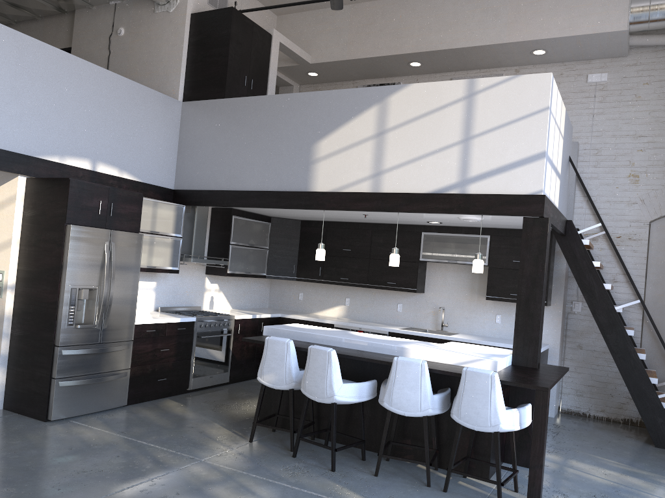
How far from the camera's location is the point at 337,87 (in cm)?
933

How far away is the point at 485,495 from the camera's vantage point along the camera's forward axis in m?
4.25

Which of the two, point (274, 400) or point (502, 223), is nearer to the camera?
point (274, 400)

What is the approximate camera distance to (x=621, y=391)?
710 centimetres

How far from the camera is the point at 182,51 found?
7.23 meters

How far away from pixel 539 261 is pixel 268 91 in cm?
436

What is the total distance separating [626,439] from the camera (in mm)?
6311

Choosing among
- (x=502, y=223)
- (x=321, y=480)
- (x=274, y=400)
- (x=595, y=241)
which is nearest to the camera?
(x=321, y=480)

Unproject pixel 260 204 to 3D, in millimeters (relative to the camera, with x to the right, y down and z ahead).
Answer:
(-804, -504, 6493)

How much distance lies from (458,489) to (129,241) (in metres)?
3.78

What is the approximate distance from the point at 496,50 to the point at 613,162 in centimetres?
208

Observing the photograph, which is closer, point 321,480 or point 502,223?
point 321,480

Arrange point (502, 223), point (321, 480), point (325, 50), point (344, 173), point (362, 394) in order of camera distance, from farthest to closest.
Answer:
point (325, 50) > point (502, 223) > point (344, 173) > point (362, 394) > point (321, 480)

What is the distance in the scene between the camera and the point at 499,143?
17.5ft

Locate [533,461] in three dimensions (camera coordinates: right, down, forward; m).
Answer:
(1.43, 1.51, 4.07)

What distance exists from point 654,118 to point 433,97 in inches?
132

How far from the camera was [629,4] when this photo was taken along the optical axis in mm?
6718

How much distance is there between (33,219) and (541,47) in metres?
6.18

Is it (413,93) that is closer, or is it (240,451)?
(240,451)

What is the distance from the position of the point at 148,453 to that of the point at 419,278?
4.34 meters

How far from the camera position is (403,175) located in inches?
226

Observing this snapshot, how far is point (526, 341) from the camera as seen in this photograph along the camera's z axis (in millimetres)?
5066

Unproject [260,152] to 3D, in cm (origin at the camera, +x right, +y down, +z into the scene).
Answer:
(-81, -110, 658)
